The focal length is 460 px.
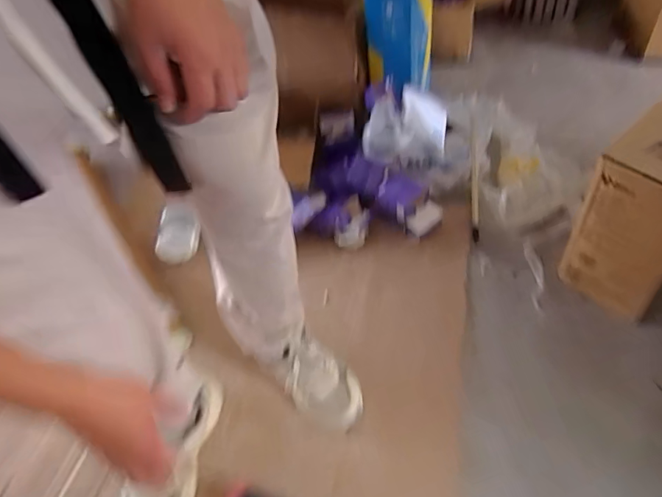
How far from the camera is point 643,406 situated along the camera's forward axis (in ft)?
2.579

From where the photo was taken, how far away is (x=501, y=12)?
1839mm

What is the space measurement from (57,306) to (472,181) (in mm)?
944

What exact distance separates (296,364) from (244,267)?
25.7 cm

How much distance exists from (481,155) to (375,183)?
12.79 inches

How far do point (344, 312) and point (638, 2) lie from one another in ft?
4.727

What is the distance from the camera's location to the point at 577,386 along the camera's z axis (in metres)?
0.836

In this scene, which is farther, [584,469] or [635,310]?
[635,310]

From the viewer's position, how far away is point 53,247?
61.8cm

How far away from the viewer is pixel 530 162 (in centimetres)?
122.9

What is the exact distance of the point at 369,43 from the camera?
1.277 metres

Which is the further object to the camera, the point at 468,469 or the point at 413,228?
the point at 413,228

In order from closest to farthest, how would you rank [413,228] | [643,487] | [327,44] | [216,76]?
[216,76]
[643,487]
[413,228]
[327,44]

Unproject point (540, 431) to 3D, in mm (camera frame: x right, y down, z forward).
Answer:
(383, 334, 778)

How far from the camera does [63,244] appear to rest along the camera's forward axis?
25.10 inches

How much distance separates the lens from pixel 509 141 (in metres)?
1.251

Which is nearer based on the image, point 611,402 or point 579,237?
point 611,402

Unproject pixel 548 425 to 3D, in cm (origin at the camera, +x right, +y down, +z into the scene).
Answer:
(40.0, 32.8, 78.3)

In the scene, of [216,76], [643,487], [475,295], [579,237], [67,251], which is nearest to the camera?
[216,76]

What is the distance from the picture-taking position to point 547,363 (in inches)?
34.08

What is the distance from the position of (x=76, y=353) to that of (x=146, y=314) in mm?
135

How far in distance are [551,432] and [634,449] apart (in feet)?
0.513

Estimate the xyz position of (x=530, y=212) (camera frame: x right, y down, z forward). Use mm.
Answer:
(533, -95, 1159)
